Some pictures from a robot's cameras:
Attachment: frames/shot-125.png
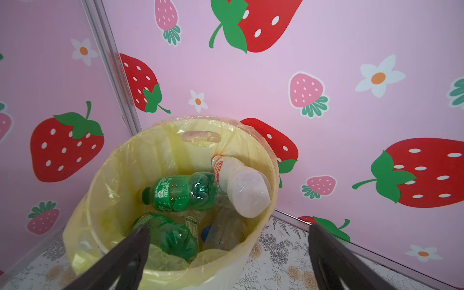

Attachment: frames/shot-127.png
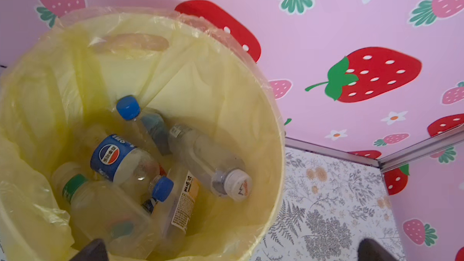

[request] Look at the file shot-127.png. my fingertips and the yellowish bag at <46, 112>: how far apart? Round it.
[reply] 11 inches.
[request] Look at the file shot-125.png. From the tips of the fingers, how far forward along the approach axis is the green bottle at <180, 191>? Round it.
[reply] 6 inches.
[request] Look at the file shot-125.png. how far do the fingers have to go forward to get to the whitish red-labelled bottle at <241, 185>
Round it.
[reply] 4 inches.
